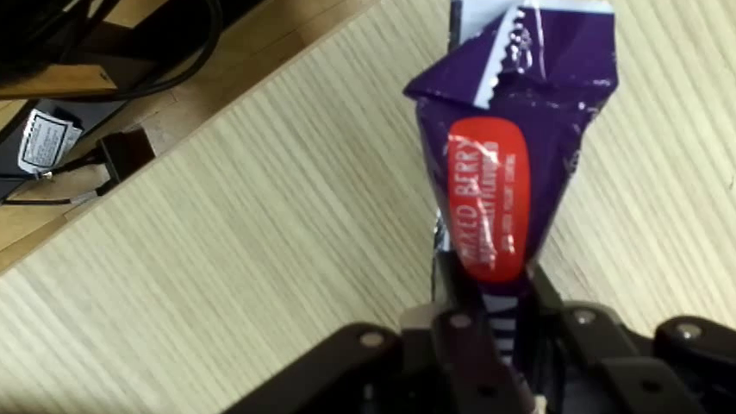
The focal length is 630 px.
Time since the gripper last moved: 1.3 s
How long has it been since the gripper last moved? 1.3 seconds.
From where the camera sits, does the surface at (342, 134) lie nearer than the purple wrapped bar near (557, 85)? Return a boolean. False
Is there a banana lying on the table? No, there isn't.
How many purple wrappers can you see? There is one purple wrapper.
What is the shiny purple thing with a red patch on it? It is a snack wrapper labelled mixed berry.
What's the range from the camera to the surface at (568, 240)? 21.9 cm
